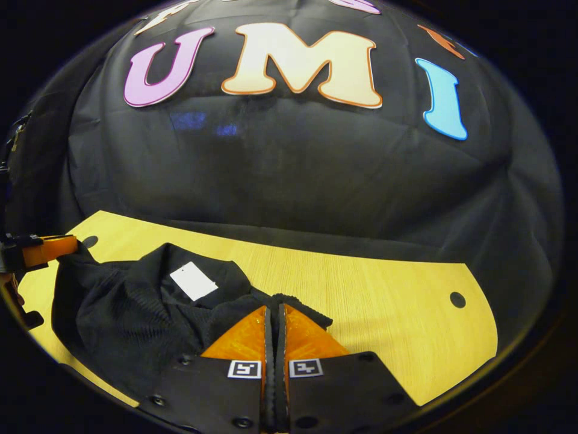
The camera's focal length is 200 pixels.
sensor-to-surface at 299,317 distance	11 centimetres.
depth reading for the surface at 285,184	44 centimetres.
the surface at 299,317–the surface at 438,272 distance	38 centimetres.
camera-to-surface at 363,100 distance	35 centimetres.
depth reading for the surface at 342,132	38 centimetres.
the surface at 438,272 z-depth	32 centimetres.
distance between the surface at 285,184 and the surface at 425,264	37 centimetres.
